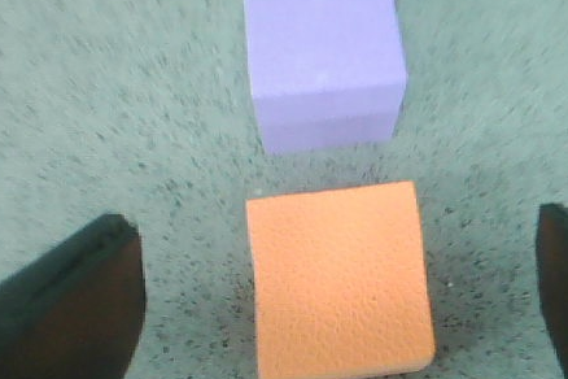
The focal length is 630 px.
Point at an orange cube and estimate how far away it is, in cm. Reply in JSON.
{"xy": [343, 308], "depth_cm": 20.7}
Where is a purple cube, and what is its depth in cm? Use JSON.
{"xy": [328, 77], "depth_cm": 24.5}
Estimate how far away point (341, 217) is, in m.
0.220
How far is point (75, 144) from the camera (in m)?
0.296
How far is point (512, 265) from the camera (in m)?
0.276
